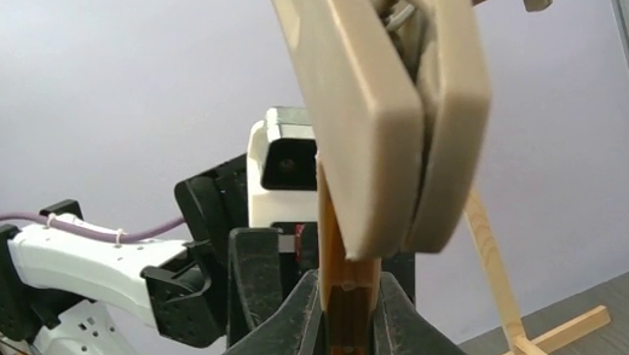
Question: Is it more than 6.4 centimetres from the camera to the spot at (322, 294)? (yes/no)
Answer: yes

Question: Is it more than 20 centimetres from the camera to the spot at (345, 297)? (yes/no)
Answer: no

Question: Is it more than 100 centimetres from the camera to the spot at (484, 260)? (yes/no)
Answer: no

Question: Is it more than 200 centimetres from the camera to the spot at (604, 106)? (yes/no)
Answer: no

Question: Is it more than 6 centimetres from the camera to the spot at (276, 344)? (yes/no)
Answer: yes

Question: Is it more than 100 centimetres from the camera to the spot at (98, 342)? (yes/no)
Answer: no

